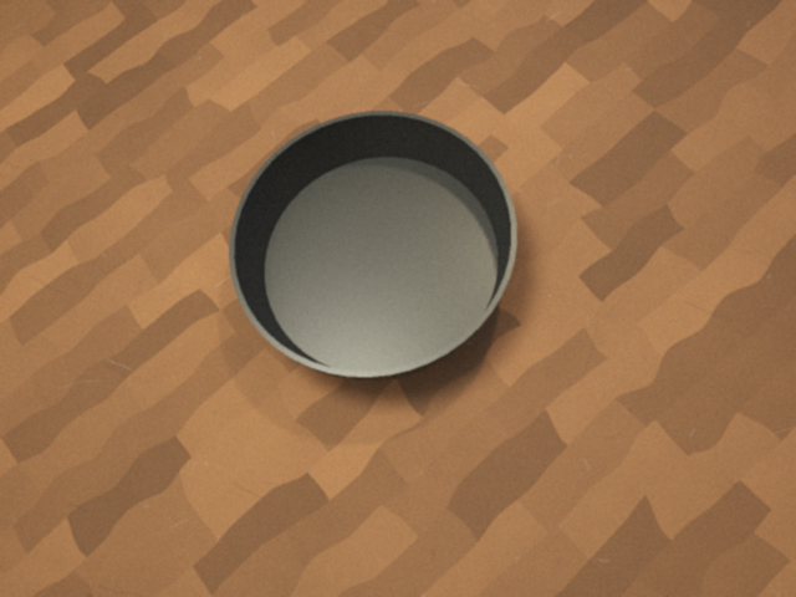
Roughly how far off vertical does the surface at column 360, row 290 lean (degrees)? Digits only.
90

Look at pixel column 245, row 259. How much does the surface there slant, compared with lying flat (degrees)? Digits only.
82

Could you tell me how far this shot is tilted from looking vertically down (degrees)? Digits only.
20

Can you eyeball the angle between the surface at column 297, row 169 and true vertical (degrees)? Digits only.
10

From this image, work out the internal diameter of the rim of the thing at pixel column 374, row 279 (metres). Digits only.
0.108

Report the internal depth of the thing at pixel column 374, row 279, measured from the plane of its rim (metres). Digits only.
0.026

